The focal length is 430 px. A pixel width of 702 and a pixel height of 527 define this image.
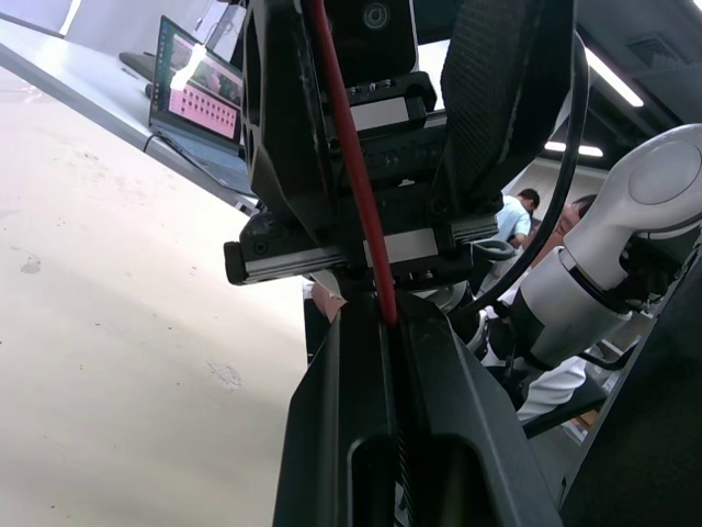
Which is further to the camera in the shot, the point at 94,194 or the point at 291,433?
the point at 94,194

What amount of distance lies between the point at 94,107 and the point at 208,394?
827 millimetres

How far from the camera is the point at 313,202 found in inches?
3.24

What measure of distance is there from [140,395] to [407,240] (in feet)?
0.69

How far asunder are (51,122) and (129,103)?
54.2 centimetres

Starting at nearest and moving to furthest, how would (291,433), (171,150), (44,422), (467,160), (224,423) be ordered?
(291,433) → (467,160) → (44,422) → (224,423) → (171,150)

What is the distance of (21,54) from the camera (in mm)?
851

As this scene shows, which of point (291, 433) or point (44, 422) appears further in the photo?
point (44, 422)

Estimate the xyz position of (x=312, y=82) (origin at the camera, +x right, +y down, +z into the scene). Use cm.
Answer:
(-0.6, -2.9, 6.9)

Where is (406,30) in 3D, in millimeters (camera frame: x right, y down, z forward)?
(17, -71, 130)

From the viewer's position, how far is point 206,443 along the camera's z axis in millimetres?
249

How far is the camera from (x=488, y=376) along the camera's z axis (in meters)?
0.07

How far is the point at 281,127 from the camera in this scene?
0.07 metres

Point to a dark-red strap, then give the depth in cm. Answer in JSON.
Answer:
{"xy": [353, 154], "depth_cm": 7.7}

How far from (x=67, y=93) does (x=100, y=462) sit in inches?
35.91

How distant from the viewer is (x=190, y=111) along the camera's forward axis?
3.459 ft

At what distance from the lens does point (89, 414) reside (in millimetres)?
219

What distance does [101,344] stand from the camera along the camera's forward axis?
0.27 m
